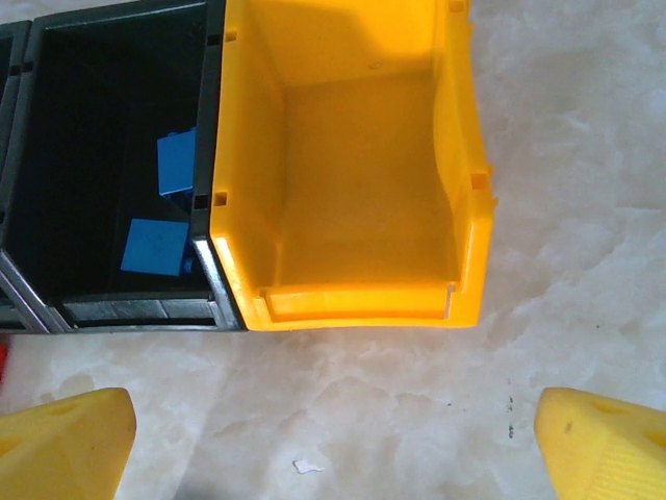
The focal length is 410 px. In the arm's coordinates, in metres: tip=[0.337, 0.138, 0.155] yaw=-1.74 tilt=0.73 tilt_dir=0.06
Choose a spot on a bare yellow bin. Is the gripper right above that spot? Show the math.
Bare yellow bin: pixel (354, 199)
Going straight down, the gripper lands at: (386, 381)
Error right in the picture ≈ -0.014 m
Error up in the picture ≈ 0.108 m
Picture right, in the arm's axes = (cos(yaw), sin(yaw)) = (cos(-1.74), sin(-1.74)) = (-0.168, -0.986)
Picture up, in the arm's axes = (-sin(yaw), cos(yaw)) = (0.986, -0.168)
Move = error right · picture right + error up · picture up = -0.014 · (-0.168, -0.986) + 0.108 · (0.986, -0.168) = (0.109, -0.004) m
Goal = tip + move = (0.337, 0.138) + (0.109, -0.004) = (0.446, 0.134) m
Distance to move = √(0.109² + (-0.004)²) = 0.109 m
Lined up (within 0.02 m)? 0.109 ≥ 0.02, so no
